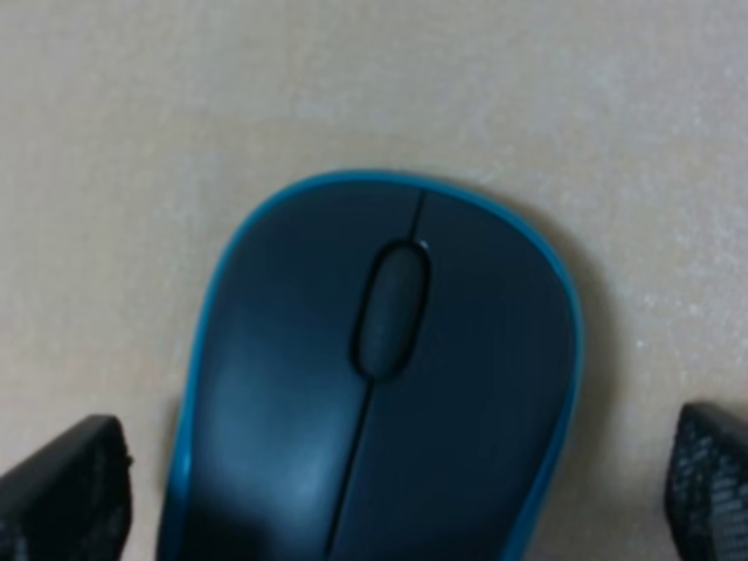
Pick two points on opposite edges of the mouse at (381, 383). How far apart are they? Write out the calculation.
Real size ≈ 6.1 cm
Endpoints: (193, 351), (571, 416)
Size in pixels = √((571 - 193)² + (416 - 351)²) = 384 px
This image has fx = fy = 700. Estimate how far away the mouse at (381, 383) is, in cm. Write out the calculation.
Depth = focal length × real size / size in pixels = 700 × 6.1 / 384 = 11.1 cm
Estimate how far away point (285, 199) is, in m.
0.120
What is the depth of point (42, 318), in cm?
14.7
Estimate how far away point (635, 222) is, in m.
0.131
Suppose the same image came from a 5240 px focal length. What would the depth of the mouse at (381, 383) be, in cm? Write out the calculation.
Depth = focal length × real size / size in pixels = 5240 × 6.1 / 384 = 83.2 cm
